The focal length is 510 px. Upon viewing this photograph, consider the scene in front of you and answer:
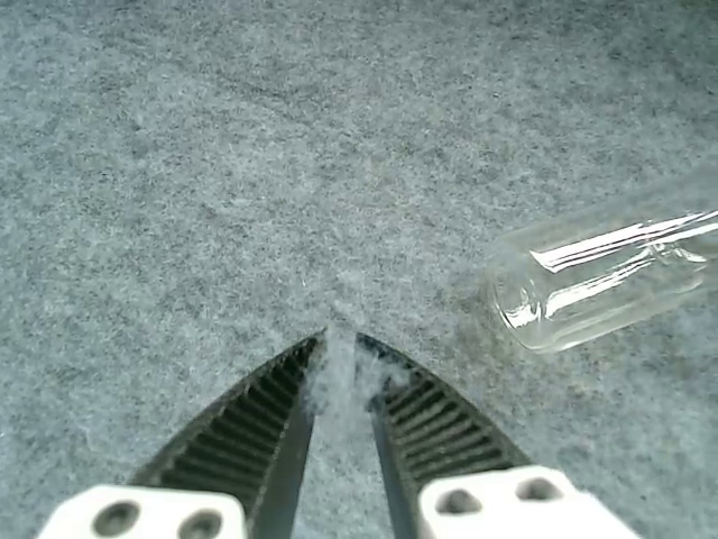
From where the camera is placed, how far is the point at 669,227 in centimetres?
20.1

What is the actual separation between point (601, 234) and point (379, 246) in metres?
0.09

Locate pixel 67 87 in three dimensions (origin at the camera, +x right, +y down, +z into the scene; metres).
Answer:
(-0.126, -0.079, 0.220)

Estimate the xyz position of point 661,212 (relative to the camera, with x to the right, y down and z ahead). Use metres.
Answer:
(0.121, -0.022, 0.203)

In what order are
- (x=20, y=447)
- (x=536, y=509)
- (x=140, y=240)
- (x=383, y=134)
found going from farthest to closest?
(x=383, y=134)
(x=140, y=240)
(x=20, y=447)
(x=536, y=509)

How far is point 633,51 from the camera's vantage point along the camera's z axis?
0.773ft

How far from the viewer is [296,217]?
199 mm

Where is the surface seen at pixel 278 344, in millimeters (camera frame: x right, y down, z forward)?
(-29, 27, 180)

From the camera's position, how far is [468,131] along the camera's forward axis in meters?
0.22

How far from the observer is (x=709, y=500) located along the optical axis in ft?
0.54

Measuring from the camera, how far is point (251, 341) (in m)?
0.18

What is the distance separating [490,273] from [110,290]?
0.465 ft

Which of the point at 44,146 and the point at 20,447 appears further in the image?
the point at 44,146

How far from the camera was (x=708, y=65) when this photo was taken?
234 mm

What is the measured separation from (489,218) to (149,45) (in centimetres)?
16.9

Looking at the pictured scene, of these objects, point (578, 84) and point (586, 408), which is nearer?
point (586, 408)

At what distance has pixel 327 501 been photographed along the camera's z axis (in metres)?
0.16

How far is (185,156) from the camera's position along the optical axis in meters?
0.21

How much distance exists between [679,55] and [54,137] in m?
0.28

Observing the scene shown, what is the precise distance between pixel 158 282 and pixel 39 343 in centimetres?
4.5

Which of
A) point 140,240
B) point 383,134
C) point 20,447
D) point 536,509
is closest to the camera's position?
point 536,509

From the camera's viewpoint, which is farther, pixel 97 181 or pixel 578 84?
pixel 578 84

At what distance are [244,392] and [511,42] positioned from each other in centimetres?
20.6
